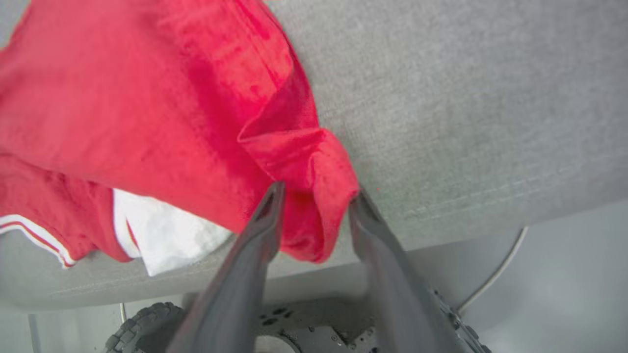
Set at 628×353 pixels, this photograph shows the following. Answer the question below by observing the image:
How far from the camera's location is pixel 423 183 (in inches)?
5.03

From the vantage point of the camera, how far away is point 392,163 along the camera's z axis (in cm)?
12.9

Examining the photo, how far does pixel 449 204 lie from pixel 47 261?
37.6 cm

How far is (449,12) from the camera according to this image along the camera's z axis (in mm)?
105

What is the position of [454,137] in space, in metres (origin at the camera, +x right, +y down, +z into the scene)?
(0.071, -0.018, 0.119)

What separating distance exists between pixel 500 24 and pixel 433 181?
7.7cm

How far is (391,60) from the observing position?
0.386 feet

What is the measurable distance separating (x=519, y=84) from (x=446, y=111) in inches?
1.29

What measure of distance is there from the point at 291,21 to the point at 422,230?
0.133 metres

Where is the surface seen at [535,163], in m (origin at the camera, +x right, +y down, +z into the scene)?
(0.107, -0.005, 0.111)

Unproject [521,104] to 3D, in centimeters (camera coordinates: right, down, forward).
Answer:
(9.7, -3.2, 10.8)

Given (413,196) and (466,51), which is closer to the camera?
(466,51)

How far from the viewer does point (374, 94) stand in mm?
124

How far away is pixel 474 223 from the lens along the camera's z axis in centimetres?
12.7

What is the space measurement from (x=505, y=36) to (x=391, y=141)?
67 millimetres

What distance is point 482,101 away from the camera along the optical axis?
112mm

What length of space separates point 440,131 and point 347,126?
4.7cm

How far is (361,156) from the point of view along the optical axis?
0.434 feet

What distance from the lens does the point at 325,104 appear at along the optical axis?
13.0 centimetres
